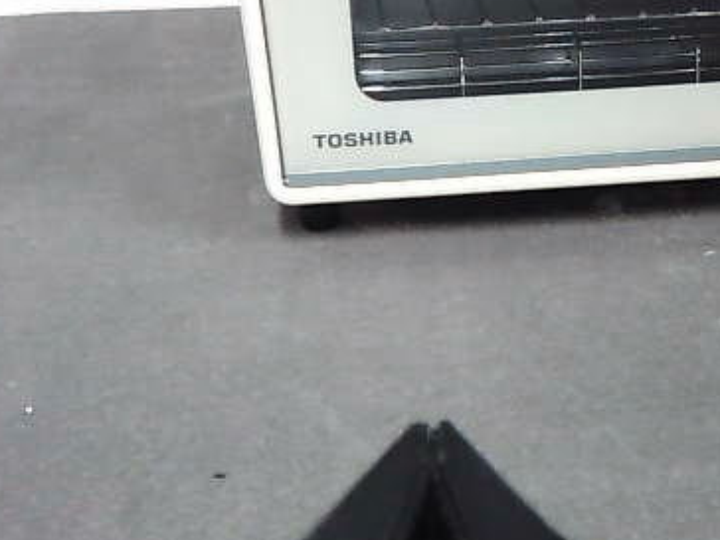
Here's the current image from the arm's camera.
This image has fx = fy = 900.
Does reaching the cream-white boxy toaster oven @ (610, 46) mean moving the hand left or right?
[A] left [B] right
[B]
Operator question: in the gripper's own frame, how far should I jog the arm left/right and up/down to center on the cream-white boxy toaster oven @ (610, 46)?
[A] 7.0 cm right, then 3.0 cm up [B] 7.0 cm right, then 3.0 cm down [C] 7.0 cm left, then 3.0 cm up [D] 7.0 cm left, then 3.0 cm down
[A]
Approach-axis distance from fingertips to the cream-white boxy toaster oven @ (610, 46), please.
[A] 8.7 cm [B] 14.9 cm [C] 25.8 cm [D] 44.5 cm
[C]
